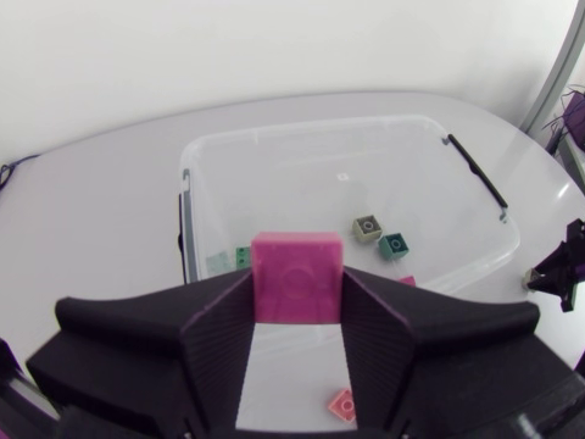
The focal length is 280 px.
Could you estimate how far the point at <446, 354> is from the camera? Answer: 0.038 m
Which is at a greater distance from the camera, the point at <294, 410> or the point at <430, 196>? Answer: the point at <430, 196>
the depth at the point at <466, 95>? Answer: 0.761 m
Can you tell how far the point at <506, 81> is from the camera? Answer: 0.741 m
